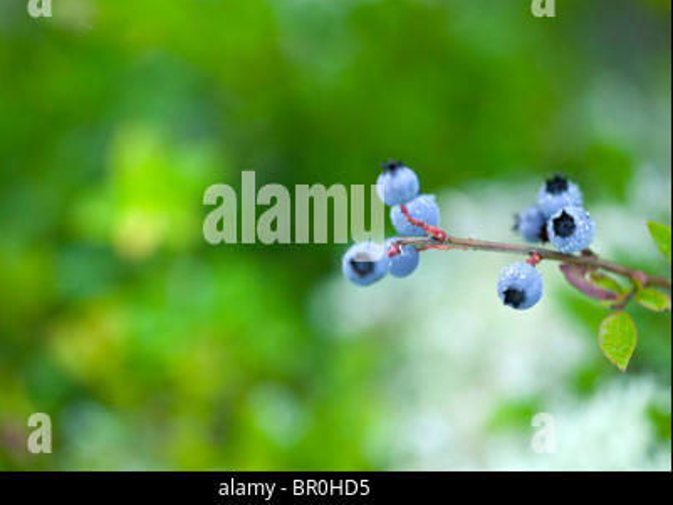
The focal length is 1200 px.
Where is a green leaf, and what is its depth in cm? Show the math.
Location: (618, 338)
Opposite edges: (616, 312), (621, 369)
Size in the image = √((621 − 616)² + (369 − 312)²) = 57 px
True size ≈ 1.1 cm
Depth = focal length × true size ÷ size in the image = 1200 × 1.1 ÷ 57 = 23.2 cm
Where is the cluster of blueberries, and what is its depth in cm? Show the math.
Location: (423, 217)
Opposite edges: (343, 257), (591, 230)
Size in the image = √((591 − 343)² + (257 − 230)²) = 249 px
True size ≈ 4.6 cm
Depth = focal length × true size ÷ size in the image = 1200 × 4.6 ÷ 249 = 22.2 cm
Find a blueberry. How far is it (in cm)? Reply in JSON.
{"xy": [418, 213], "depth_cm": 22.4}
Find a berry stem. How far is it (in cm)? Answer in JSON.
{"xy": [425, 227], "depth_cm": 22.1}
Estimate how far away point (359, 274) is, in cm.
22.2
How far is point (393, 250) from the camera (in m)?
0.219
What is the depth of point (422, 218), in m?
0.224
